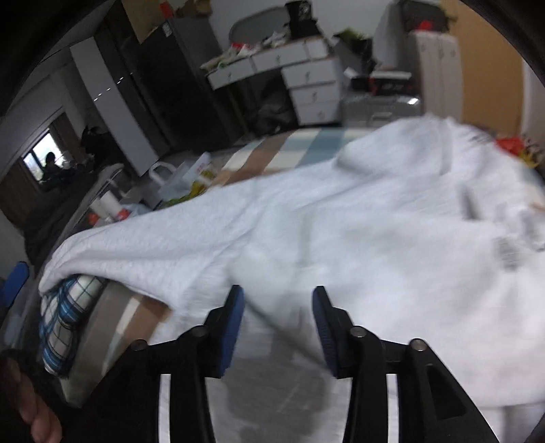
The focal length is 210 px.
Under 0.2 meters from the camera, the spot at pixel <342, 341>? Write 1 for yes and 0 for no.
1
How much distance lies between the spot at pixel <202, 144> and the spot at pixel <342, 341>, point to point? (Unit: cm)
195.4 centimeters
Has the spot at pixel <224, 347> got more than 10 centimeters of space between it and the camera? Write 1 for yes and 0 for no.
0
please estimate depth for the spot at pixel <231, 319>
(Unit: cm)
8.8 centimeters
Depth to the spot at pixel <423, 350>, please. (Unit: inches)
2.2 inches
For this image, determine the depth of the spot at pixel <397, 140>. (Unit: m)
0.259 meters
